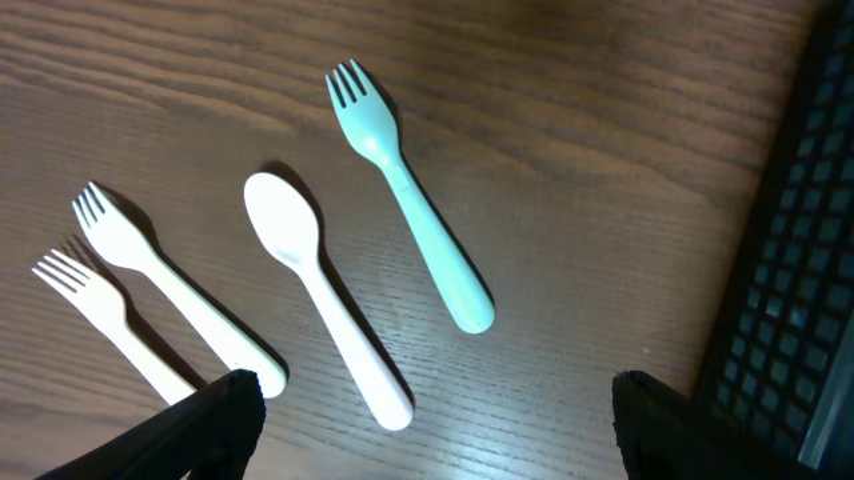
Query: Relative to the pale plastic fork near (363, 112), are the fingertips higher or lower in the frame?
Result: lower
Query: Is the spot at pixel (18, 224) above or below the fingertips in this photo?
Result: above
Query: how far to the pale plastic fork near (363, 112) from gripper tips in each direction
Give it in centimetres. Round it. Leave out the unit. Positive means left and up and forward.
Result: (3, 3, 16)
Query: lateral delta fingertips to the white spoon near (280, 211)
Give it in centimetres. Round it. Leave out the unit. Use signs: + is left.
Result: 8
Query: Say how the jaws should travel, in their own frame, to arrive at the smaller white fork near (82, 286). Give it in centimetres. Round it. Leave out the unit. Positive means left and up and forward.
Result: (20, -6, 14)
